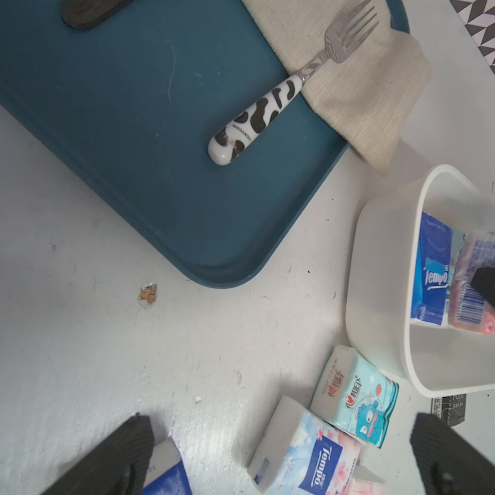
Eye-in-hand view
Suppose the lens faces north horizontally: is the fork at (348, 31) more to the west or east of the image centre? East.
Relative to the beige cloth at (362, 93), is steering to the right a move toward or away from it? Toward.
